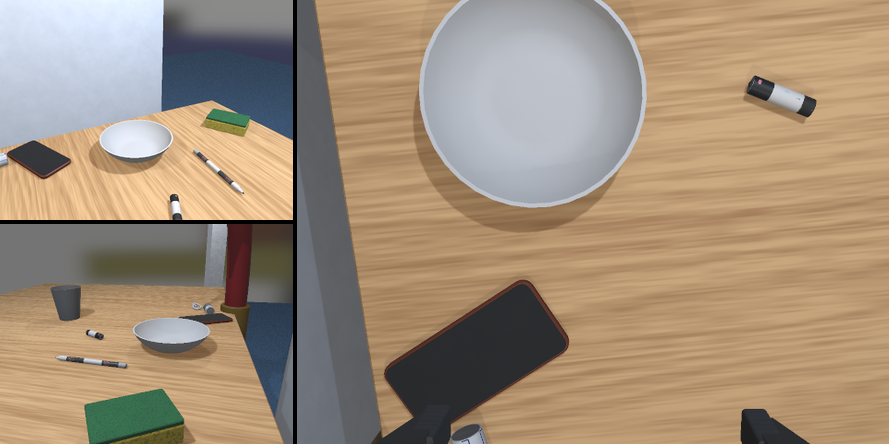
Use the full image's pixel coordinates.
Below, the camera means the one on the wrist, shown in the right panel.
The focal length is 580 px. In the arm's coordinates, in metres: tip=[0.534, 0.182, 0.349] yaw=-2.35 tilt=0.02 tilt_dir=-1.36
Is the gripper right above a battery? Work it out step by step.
Battery: at (781, 96)
Spot straight below the gripper: (592, 222)
Offset right in the picture ≈ 0.139 m
Offset up in the picture ≈ 0.097 m
Picture right, in the arm's axes = (cos(yaw), sin(yaw)) = (cos(-2.35), sin(-2.35)) = (-0.703, -0.711)
Picture up, in the arm's axes = (-sin(yaw), cos(yaw)) = (0.711, -0.703)
Move = offset right · picture right + offset up · picture up = 0.139 · (-0.703, -0.711) + 0.097 · (0.711, -0.703) = (-0.029, -0.167) m
Goal = tip + move = (0.534, 0.182) + (-0.029, -0.167) = (0.505, 0.015) m
Length of the move = √((-0.029)² + (-0.167)²) = 0.169 m
Lined up (within 0.02 m)? 0.169 ≥ 0.02, so no
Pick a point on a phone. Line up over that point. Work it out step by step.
Phone: at (479, 354)
Spot straight below the gripper: (592, 222)
Offset right in the picture ≈ -0.088 m
Offset up in the picture ≈ -0.106 m
Picture right, in the arm's axes = (cos(yaw), sin(yaw)) = (cos(-2.35), sin(-2.35)) = (-0.703, -0.711)
Picture up, in the arm's axes = (-sin(yaw), cos(yaw)) = (0.711, -0.703)
Move = offset right · picture right + offset up · picture up = -0.088 · (-0.703, -0.711) + (-0.106) · (0.711, -0.703) = (-0.014, 0.137) m
Goal = tip + move = (0.534, 0.182) + (-0.014, 0.137) = (0.520, 0.319) m
Length of the move = √((-0.014)² + 0.137²) = 0.138 m
Lined up to begin with (within 0.02 m)? 0.138 ≥ 0.02, so no
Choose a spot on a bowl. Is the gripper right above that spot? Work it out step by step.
Bowl: at (533, 97)
Spot straight below the gripper: (592, 222)
Offset right in the picture ≈ -0.045 m
Offset up in the picture ≈ 0.096 m
Picture right, in the arm's axes = (cos(yaw), sin(yaw)) = (cos(-2.35), sin(-2.35)) = (-0.703, -0.711)
Picture up, in the arm's axes = (-sin(yaw), cos(yaw)) = (0.711, -0.703)
Move = offset right · picture right + offset up · picture up = -0.045 · (-0.703, -0.711) + 0.096 · (0.711, -0.703) = (0.100, -0.035) m
Goal = tip + move = (0.534, 0.182) + (0.100, -0.035) = (0.634, 0.147) m
Length of the move = √(0.100² + (-0.035)²) = 0.106 m
Lined up (within 0.02 m)? 0.106 ≥ 0.02, so no
